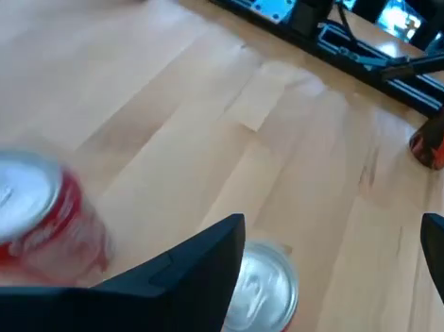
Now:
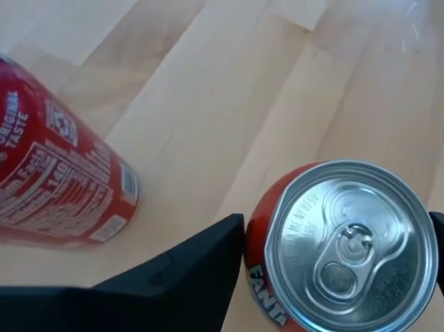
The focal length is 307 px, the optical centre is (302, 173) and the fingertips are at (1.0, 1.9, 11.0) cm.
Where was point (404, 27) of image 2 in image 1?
[325, 132]
